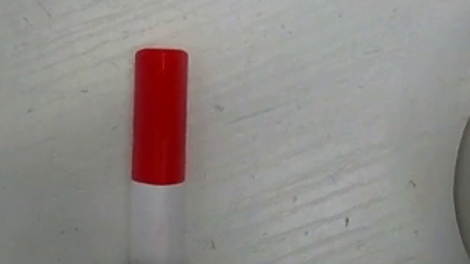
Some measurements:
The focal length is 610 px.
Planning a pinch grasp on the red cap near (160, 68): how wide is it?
Roughly 1.2 cm.
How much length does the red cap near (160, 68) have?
Roughly 3.1 cm.
